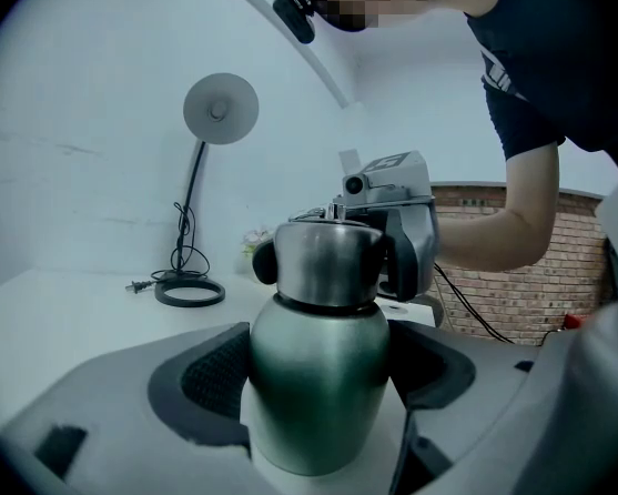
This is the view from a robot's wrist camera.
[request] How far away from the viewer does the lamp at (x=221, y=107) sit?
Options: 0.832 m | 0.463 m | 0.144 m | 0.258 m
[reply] 0.258 m
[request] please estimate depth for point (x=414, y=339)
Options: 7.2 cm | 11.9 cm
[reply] 7.2 cm
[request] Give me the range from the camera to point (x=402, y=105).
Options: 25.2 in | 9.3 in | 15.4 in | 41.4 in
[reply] 41.4 in
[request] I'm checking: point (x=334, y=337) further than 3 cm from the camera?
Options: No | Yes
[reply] Yes
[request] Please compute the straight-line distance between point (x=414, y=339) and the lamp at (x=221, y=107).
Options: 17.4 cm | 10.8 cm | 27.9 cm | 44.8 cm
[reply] 44.8 cm
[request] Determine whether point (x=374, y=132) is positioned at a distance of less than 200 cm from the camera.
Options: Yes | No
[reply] Yes
